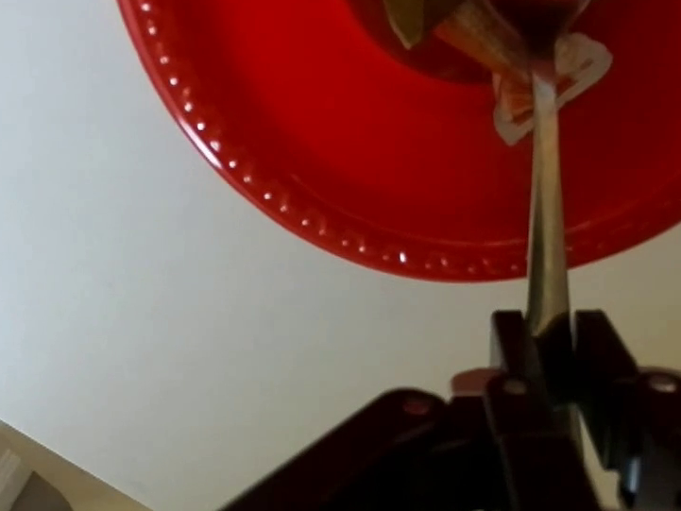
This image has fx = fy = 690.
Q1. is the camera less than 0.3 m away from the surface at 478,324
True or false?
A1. True

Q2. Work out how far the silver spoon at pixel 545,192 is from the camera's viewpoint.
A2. Approximately 0.157 m

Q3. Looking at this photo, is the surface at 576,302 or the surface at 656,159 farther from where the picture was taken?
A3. The surface at 576,302

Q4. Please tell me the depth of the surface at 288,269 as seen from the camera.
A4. Approximately 0.232 m

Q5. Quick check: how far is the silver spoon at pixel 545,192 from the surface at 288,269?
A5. Approximately 0.101 m

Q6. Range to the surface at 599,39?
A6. Approximately 0.175 m

